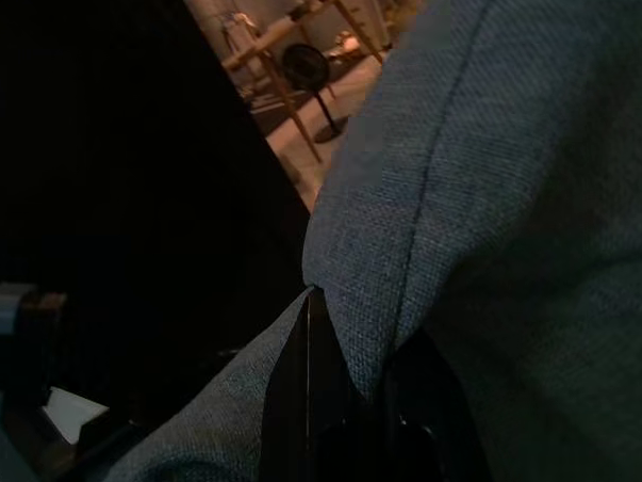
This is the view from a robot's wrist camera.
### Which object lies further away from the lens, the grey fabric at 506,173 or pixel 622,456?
pixel 622,456

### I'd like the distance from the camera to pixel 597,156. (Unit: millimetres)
83 millimetres

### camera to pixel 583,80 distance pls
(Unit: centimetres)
7 centimetres

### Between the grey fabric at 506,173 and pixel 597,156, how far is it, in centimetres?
3 centimetres

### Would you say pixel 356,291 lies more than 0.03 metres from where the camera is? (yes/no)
yes

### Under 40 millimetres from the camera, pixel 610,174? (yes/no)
no

